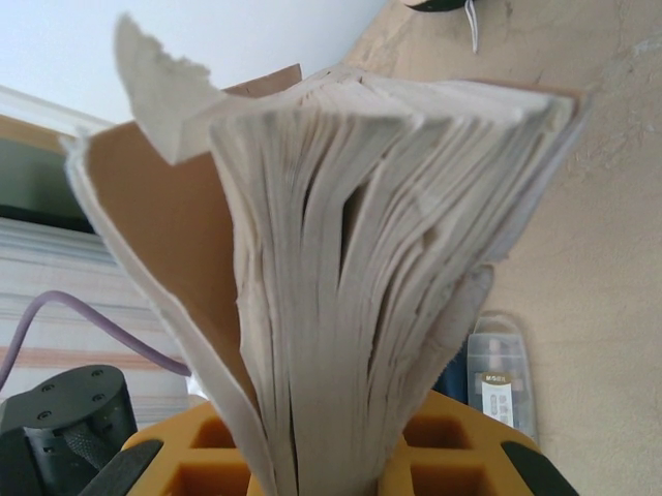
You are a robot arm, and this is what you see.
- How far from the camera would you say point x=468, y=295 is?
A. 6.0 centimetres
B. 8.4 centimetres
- A.
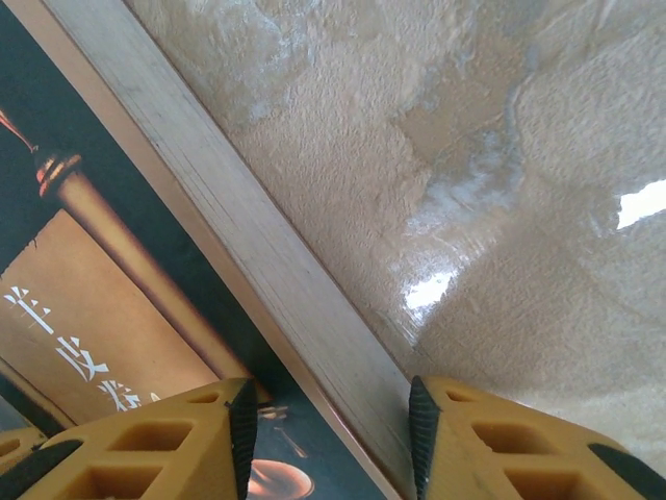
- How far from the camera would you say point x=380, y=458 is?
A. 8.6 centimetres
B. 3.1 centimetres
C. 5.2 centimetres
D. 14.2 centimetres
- A.
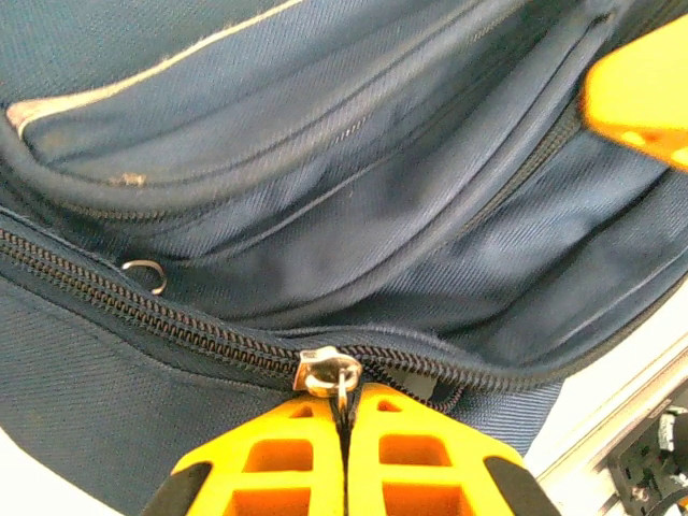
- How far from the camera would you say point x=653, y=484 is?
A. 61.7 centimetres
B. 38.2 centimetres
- B.
